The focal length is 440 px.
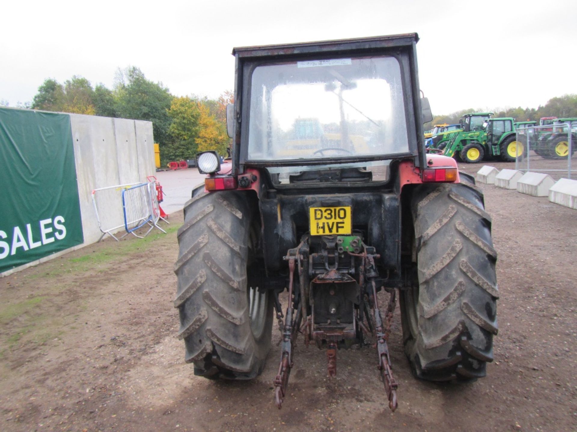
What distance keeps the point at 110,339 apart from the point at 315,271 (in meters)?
2.56

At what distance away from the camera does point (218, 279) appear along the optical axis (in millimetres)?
2850

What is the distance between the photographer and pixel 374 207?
3.28 meters

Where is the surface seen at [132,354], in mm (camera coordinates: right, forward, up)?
(-1441, 4020, -1275)

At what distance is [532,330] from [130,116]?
44.3 metres

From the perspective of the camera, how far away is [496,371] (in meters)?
3.32

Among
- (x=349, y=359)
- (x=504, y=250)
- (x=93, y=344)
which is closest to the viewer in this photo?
(x=349, y=359)

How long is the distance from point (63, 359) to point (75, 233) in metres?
5.06

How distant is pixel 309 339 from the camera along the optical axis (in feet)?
9.32

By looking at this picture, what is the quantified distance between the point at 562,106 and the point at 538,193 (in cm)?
5857

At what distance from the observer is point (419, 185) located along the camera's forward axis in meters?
3.22

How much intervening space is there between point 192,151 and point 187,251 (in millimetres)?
41335

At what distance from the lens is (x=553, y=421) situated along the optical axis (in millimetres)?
2697

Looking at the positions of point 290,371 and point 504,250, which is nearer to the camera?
point 290,371

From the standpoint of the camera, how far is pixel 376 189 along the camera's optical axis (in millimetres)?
3363

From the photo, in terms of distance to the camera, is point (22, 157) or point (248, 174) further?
point (22, 157)

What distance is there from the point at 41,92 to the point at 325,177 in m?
67.4

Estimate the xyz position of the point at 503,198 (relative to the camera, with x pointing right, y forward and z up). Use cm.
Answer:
(617, 1252, 50)

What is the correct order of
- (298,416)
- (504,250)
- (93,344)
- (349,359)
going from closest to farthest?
(298,416) → (349,359) → (93,344) → (504,250)

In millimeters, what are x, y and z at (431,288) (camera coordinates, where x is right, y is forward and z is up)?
(888, 2711, -449)

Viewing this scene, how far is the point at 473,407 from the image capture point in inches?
112

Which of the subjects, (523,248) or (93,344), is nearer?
(93,344)

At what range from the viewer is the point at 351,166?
3.36m
